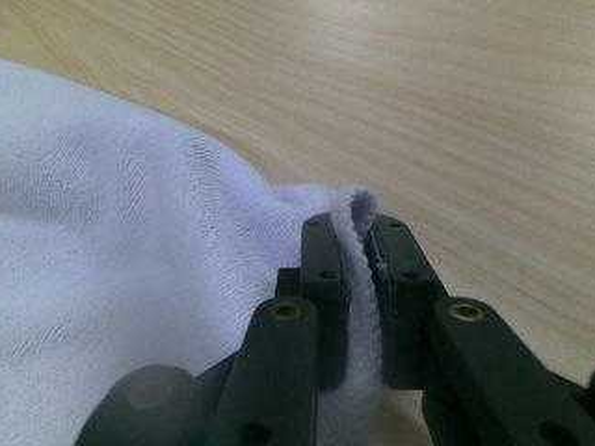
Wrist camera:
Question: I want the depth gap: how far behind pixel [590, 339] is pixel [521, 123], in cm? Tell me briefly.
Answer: About 3.7 centimeters further away.

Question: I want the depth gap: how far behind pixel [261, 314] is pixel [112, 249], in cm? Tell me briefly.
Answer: About 6.0 centimeters further away.

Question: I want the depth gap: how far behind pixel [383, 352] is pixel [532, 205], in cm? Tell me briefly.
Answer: About 4.3 centimeters further away.

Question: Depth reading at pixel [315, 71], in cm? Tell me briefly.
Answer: Close to 16.9 centimeters.

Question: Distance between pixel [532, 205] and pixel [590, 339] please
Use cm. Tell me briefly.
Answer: Roughly 4.2 centimeters.

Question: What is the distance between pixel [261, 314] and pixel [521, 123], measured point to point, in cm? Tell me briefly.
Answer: Roughly 12.3 centimeters.

